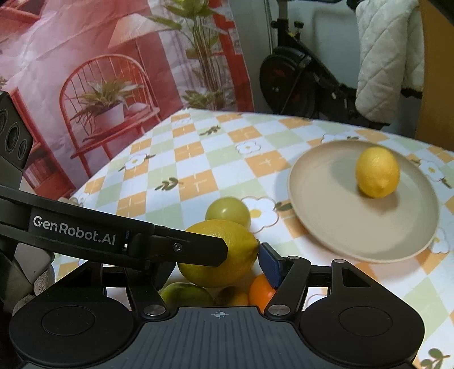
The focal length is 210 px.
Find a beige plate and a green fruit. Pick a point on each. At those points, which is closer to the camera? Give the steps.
Beige plate: pixel (393, 227), depth: about 17.0 cm
Green fruit: pixel (230, 209), depth: about 20.2 cm
Comparison: 17.0 < 20.2
Answer: beige plate
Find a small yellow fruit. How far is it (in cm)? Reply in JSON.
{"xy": [377, 172], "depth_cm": 17.4}
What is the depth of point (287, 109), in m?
1.196
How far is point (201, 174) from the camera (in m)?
0.330
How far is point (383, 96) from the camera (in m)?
0.466
